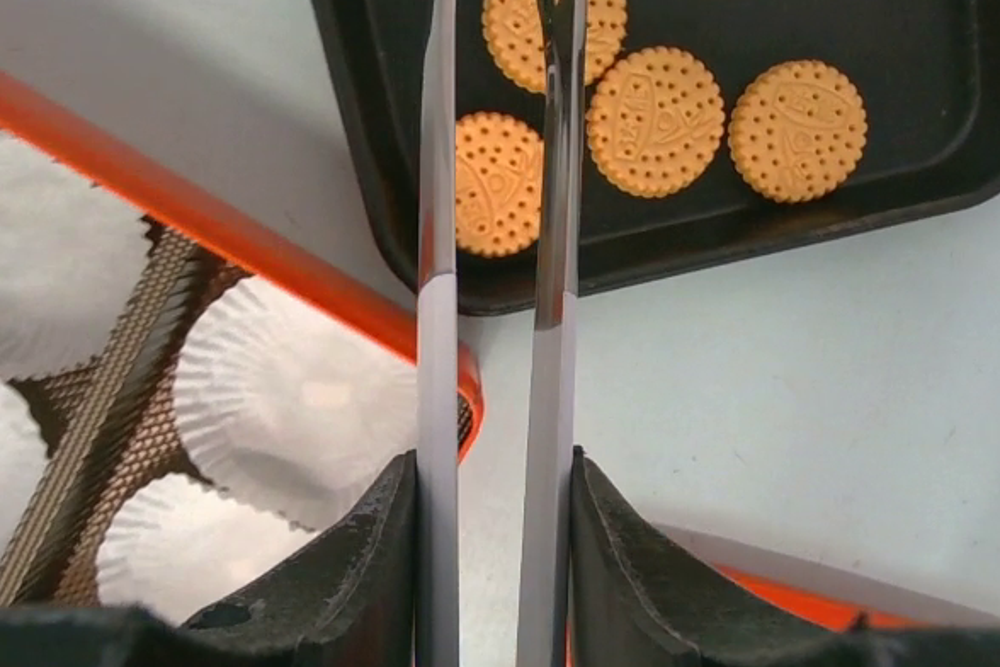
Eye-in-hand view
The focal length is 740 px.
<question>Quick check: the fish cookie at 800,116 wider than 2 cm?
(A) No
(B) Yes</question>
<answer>(B)</answer>
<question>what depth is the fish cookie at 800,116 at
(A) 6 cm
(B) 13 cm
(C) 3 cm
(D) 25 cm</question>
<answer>(D)</answer>
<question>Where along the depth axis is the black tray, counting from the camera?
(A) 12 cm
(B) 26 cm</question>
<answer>(B)</answer>
